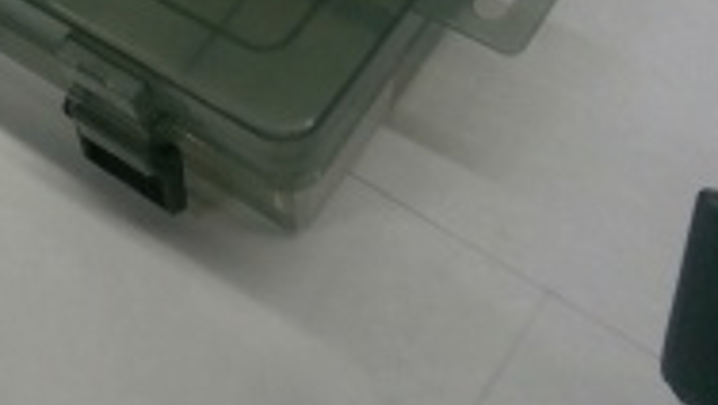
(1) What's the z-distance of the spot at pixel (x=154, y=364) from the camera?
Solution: ~0.171 m.
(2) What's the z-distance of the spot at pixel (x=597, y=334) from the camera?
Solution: ~0.177 m.
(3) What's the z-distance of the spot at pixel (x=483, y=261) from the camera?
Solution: ~0.182 m.
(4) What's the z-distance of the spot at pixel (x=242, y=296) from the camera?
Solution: ~0.177 m.
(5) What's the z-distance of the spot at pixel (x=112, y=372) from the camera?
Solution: ~0.170 m.
